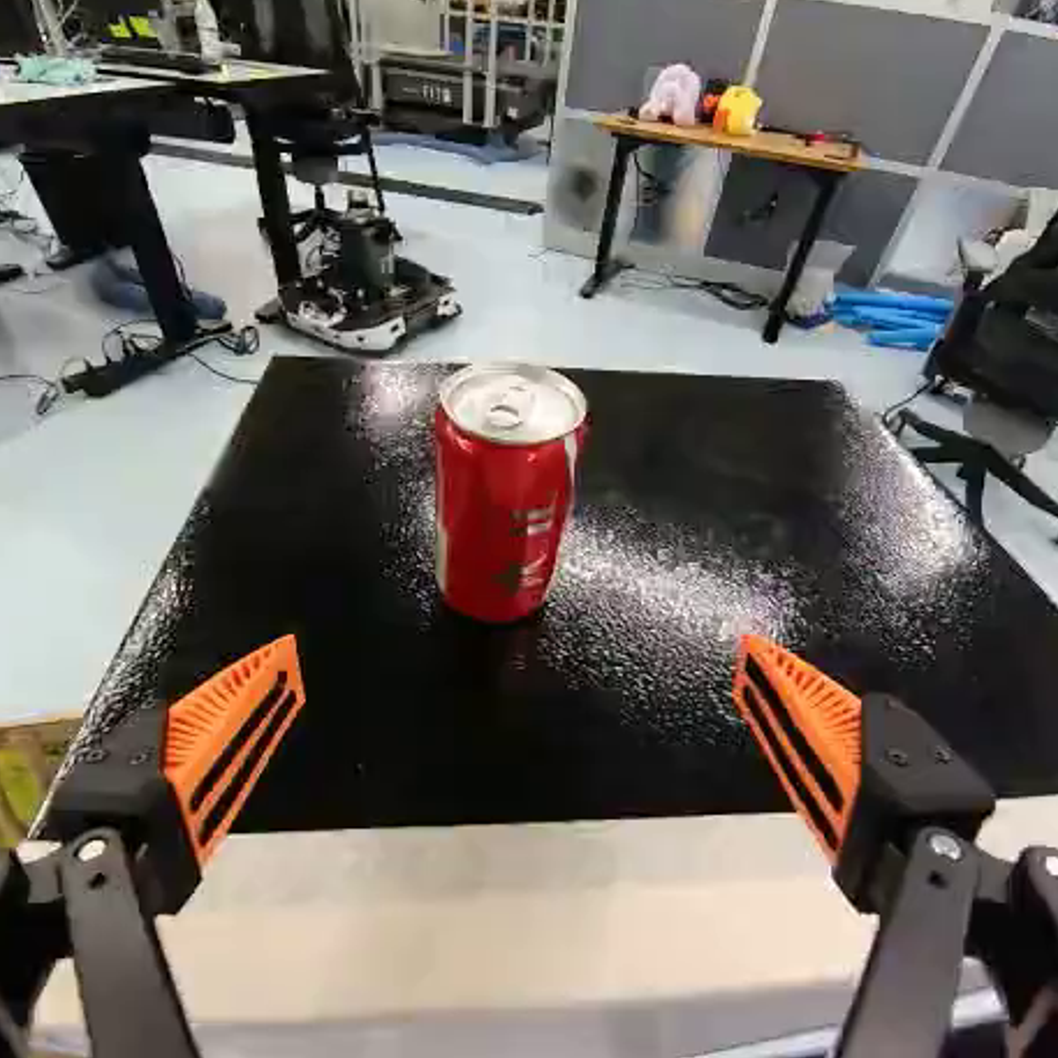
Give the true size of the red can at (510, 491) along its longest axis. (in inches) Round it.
5

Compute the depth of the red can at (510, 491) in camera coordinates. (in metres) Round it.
0.21

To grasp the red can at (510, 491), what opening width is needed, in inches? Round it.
2

